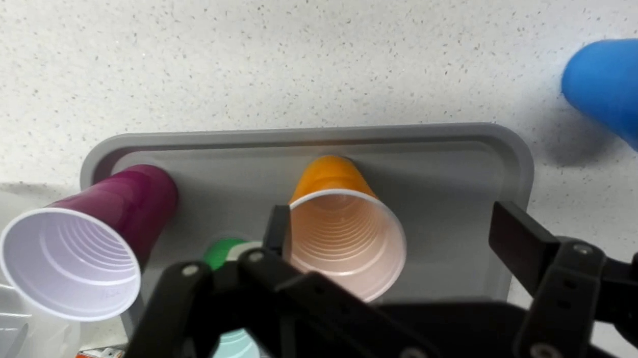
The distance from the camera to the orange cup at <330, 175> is 0.276 m.
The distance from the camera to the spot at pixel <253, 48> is 0.309 m.
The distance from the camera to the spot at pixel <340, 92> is 0.324 m.
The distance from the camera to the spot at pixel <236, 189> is 0.359 m.
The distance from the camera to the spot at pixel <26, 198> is 0.366 m.
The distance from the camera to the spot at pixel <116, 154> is 0.336 m.
